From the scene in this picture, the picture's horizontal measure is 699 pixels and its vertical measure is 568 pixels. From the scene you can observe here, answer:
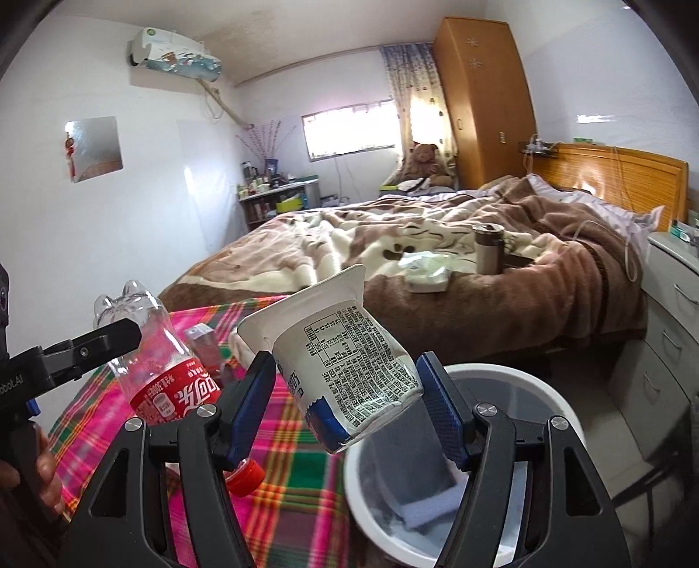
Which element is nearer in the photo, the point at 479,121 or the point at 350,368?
the point at 350,368

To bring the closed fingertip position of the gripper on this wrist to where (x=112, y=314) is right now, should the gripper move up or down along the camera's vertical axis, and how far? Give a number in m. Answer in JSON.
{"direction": "up", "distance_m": 0.022}

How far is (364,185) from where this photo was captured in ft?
8.450

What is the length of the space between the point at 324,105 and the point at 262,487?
114.23 inches

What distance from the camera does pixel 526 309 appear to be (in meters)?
0.507

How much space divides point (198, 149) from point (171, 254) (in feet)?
3.080

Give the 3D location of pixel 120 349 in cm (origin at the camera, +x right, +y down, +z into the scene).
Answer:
(-11.9, 3.2, 10.5)

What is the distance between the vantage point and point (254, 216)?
249.8 centimetres

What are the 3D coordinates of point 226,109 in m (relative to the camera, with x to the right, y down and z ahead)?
(-1.163, -1.787, 2.044)

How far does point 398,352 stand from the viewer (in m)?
0.104

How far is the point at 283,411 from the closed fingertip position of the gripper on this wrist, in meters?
0.201

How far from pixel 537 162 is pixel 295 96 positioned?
2315mm

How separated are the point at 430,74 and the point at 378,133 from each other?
84.1 centimetres

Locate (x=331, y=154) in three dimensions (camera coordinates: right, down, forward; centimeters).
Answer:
(-11.6, -136.8, 248.7)

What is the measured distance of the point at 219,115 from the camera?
1967 millimetres

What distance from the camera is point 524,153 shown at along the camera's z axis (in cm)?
138.4

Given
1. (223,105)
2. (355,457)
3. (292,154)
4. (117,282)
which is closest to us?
(355,457)

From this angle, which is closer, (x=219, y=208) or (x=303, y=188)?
(x=219, y=208)

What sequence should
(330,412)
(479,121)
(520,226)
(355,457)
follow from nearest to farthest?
(330,412) < (355,457) < (520,226) < (479,121)

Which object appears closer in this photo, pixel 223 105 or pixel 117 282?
pixel 117 282

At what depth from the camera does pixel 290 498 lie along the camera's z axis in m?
0.185

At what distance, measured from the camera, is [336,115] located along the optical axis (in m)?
2.291

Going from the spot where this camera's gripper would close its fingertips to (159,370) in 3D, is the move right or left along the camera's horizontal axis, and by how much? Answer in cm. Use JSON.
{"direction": "left", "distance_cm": 9.7}

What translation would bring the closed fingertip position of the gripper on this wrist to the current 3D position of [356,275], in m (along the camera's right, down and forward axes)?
(0.004, -0.043, -0.017)

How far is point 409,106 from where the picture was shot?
2.040 metres

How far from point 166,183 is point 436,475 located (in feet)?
6.754

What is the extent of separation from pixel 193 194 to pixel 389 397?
2.185 m
